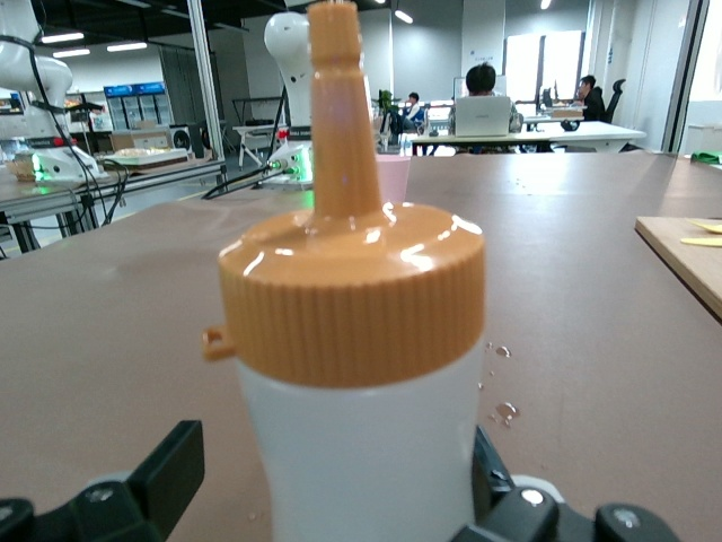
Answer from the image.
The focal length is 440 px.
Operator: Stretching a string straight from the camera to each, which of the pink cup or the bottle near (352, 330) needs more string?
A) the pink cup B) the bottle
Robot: A
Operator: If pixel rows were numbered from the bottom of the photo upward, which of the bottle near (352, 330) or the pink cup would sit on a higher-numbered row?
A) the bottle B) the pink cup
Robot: B
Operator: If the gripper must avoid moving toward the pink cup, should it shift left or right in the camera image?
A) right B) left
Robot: B
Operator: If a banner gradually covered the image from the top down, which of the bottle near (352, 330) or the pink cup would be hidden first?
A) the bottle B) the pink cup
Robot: B
